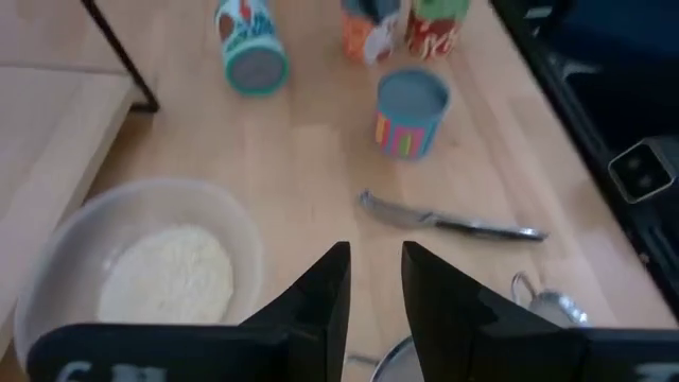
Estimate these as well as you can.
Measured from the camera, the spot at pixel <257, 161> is 33 centimetres away.
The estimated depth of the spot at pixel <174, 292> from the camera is 26 centimetres.
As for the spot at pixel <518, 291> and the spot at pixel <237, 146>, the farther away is the spot at pixel <237, 146>.
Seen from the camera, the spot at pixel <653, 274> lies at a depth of 28 centimetres.
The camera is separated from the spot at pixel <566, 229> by 30 centimetres.
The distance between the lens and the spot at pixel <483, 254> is 29 centimetres.
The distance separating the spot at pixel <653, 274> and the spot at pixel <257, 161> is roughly 35 centimetres.
